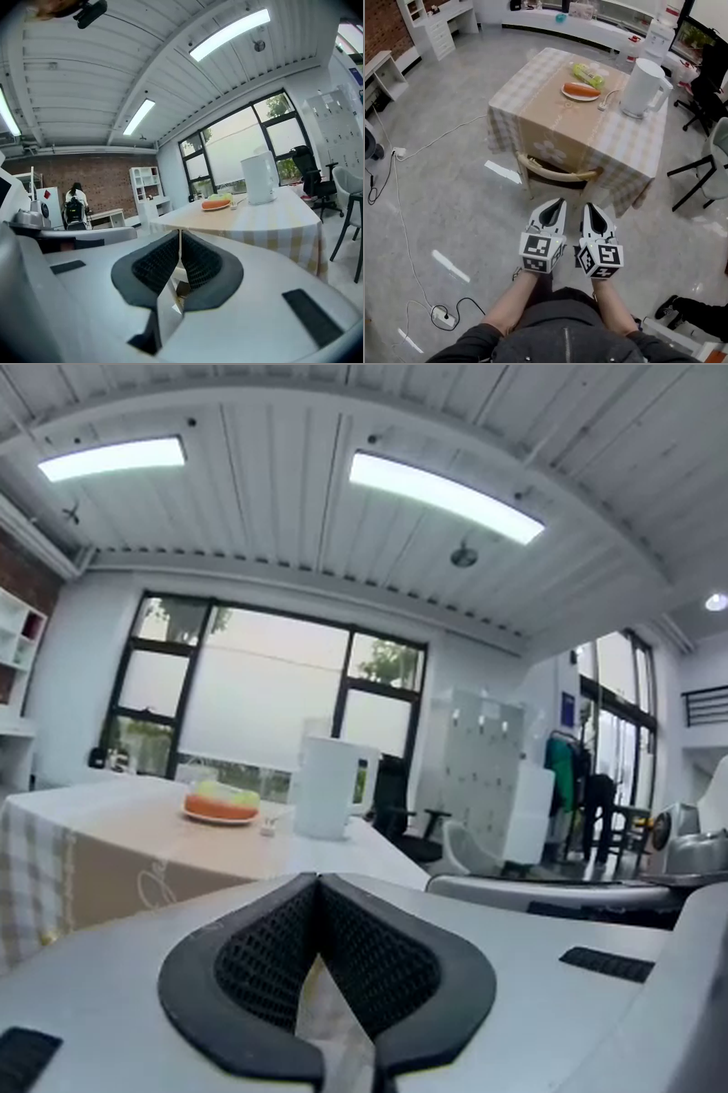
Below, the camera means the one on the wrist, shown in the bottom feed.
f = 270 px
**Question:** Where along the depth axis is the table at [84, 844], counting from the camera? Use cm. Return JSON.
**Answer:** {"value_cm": 25.6}

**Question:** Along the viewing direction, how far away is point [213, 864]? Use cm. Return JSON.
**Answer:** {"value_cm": 33.0}

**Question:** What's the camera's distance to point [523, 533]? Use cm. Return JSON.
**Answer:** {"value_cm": 142.7}

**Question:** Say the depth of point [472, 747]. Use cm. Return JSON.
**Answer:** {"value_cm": 252.2}

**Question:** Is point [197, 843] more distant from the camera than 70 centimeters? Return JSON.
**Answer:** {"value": false}

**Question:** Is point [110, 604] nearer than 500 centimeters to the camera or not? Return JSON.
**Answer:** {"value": true}

